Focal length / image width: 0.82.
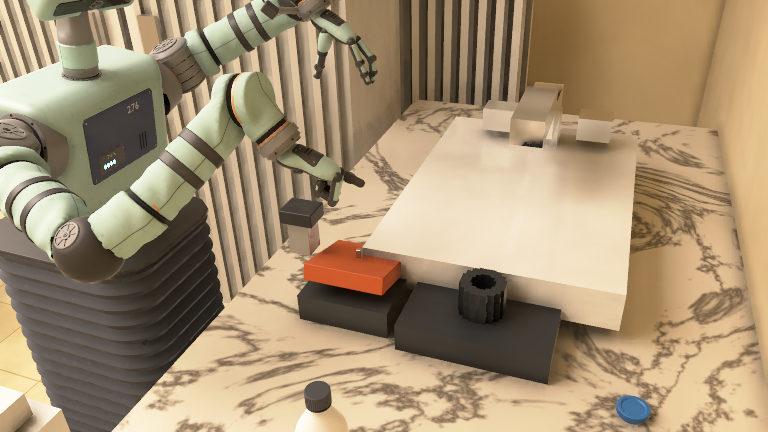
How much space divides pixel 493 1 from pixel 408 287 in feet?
3.901

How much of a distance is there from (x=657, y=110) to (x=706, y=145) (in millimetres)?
583

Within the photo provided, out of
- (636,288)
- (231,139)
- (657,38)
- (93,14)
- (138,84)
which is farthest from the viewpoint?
(657,38)

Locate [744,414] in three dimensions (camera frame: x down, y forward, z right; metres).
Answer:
(0.276, 0.884, 0.501)

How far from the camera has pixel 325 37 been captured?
1089 millimetres

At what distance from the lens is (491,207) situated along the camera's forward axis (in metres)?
1.201

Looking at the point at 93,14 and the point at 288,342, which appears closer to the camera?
the point at 288,342

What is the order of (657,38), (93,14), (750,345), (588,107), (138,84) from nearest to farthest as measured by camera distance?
(750,345) → (138,84) → (93,14) → (657,38) → (588,107)

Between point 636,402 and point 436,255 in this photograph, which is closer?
point 636,402

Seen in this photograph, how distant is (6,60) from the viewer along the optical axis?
2.072 meters

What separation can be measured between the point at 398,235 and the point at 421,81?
1.104 metres

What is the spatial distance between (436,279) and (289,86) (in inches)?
35.54

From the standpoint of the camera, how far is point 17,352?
234.4 cm

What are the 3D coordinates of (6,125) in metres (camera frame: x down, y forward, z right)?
(-0.144, 1.013, -0.601)

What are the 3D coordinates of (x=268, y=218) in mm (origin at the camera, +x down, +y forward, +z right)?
(8, 2029, -368)

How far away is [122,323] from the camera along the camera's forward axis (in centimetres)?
126.8

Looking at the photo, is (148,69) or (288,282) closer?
(288,282)

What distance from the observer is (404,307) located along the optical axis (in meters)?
1.030

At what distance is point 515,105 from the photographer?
146.1 centimetres

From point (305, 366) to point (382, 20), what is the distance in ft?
3.949

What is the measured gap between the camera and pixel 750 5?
1.541m

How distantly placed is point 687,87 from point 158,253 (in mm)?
1766

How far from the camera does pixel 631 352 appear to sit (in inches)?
39.23
